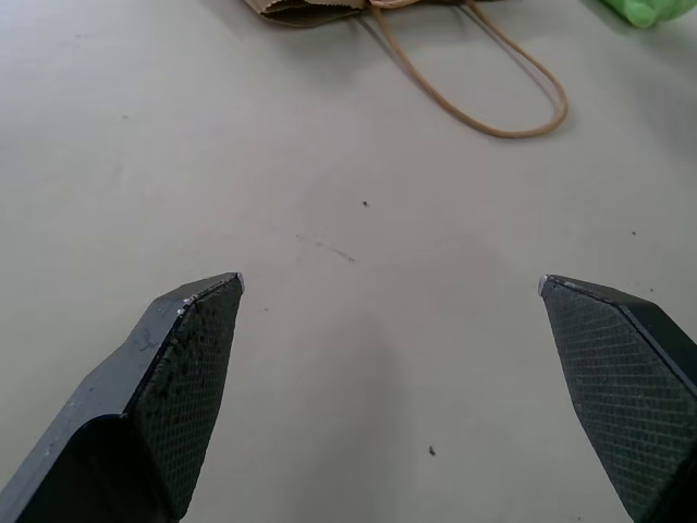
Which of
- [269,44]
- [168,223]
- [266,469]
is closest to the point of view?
[266,469]

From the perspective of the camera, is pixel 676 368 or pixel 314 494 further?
pixel 314 494

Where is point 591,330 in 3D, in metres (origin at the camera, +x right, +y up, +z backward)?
(0.047, -0.013, -0.082)

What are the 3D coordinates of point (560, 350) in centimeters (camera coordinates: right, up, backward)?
(4.7, -2.0, -9.4)

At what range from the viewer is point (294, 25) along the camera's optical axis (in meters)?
0.202

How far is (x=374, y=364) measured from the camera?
0.125 metres

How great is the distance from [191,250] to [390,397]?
0.073 meters

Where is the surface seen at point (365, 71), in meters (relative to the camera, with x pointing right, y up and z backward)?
(0.008, 0.088, -0.197)

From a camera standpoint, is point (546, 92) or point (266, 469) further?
point (546, 92)

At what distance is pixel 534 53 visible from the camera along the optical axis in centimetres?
24.7

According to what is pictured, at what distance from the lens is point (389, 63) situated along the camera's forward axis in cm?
20.4

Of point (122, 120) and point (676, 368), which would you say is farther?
point (122, 120)

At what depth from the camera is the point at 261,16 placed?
0.199m

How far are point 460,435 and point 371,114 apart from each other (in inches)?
5.12

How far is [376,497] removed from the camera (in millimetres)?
106

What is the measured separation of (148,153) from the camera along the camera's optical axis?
5.70 inches

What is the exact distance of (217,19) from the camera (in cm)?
19.0

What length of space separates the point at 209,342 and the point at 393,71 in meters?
0.169

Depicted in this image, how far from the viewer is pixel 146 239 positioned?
12.8 cm

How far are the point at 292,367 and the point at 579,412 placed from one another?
6.9 cm

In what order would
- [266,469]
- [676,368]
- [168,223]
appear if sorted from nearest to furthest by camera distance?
1. [676,368]
2. [266,469]
3. [168,223]

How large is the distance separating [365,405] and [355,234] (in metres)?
0.058

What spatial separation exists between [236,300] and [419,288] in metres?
0.068
